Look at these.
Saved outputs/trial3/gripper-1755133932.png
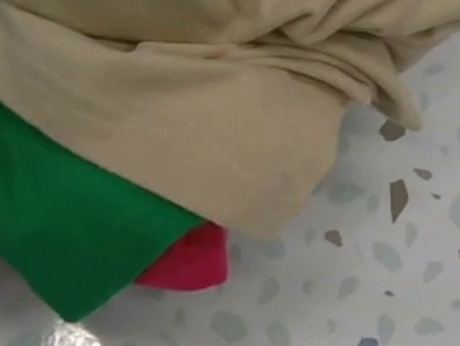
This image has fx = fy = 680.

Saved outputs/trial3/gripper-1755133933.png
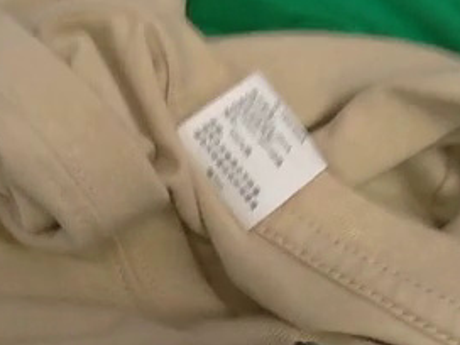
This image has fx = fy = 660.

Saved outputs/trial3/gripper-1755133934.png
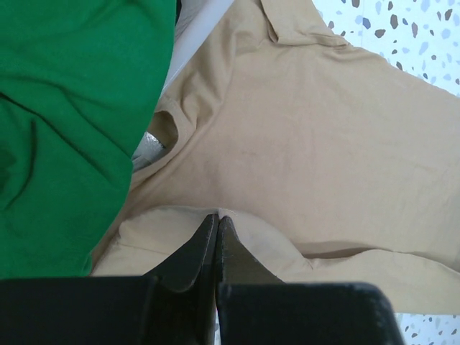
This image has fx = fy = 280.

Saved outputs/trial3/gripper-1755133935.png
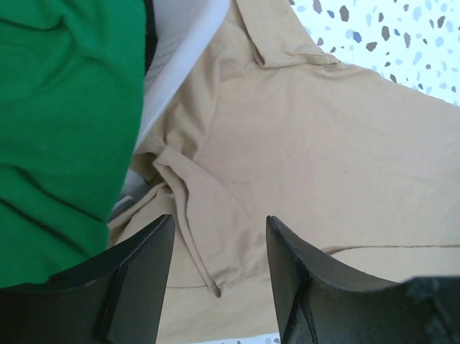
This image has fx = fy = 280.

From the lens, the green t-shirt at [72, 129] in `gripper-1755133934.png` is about 14.8 cm away.
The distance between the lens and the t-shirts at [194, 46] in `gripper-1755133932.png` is 26.6 cm.
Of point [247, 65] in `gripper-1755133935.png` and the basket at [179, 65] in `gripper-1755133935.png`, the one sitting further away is point [247, 65] in `gripper-1755133935.png`.
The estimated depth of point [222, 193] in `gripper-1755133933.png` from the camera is 15.9 cm.
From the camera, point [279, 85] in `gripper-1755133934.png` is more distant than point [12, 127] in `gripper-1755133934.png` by 19.4 cm.
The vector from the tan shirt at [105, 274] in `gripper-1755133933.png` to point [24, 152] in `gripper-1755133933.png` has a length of 4.1 cm.
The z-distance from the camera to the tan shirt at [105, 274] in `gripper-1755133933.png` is 16.2 cm.
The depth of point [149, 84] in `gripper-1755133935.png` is 17.6 cm.
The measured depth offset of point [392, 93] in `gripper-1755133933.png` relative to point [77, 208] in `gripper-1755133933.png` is 2.7 cm.
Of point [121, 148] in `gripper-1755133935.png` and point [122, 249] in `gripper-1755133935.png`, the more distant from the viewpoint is point [121, 148] in `gripper-1755133935.png`.
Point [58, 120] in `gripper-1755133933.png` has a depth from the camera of 14.1 cm.
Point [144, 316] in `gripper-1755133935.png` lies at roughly 9.7 cm from the camera.
